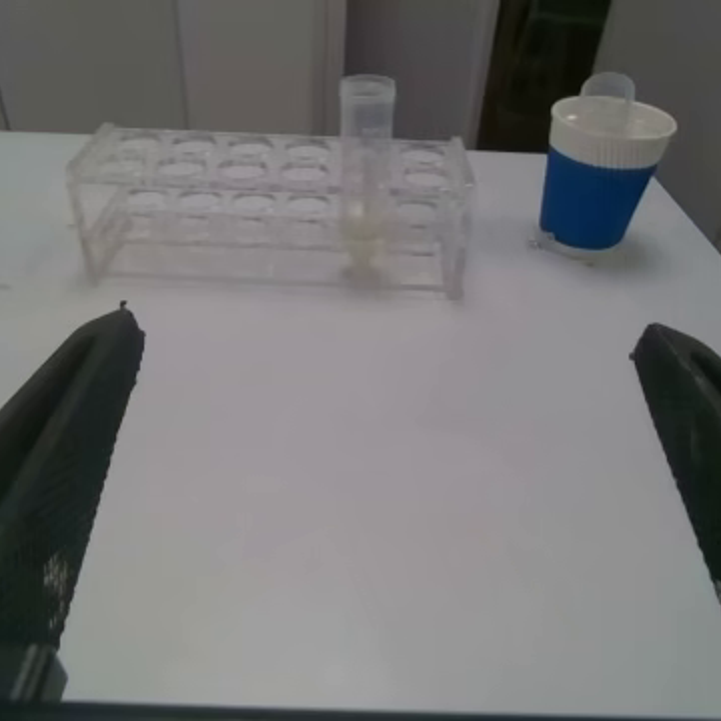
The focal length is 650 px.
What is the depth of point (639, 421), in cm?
33.2
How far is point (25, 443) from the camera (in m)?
0.09
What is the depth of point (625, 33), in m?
1.40
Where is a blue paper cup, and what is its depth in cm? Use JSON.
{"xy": [611, 131], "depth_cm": 40.8}
